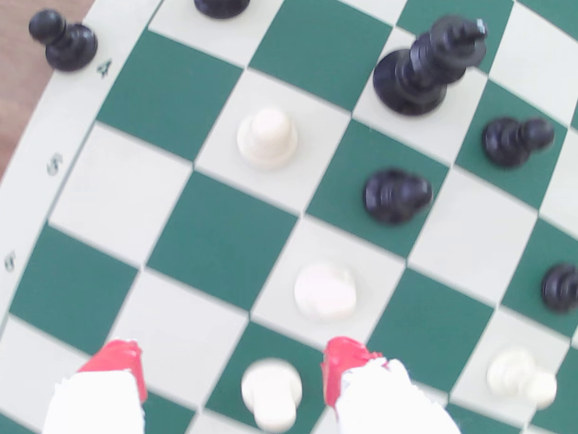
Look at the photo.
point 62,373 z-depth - 6.9 inches
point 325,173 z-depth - 7.2 inches
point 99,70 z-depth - 7.0 inches
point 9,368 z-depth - 6.9 inches
